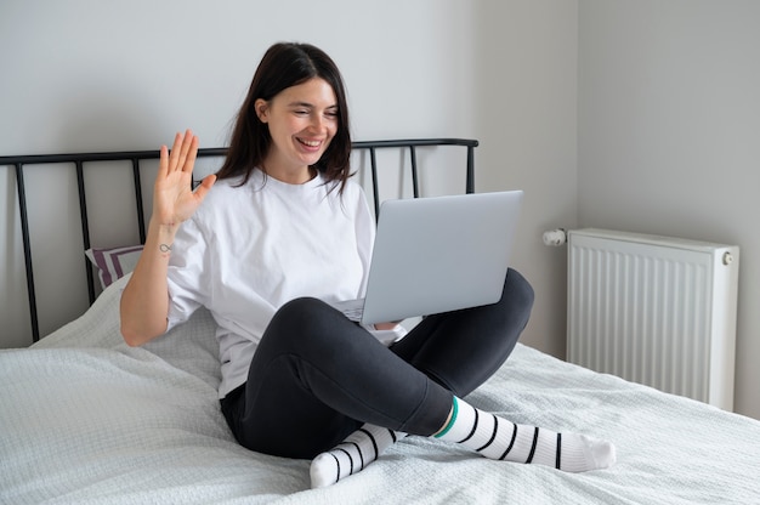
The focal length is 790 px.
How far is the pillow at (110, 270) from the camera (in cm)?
167.5
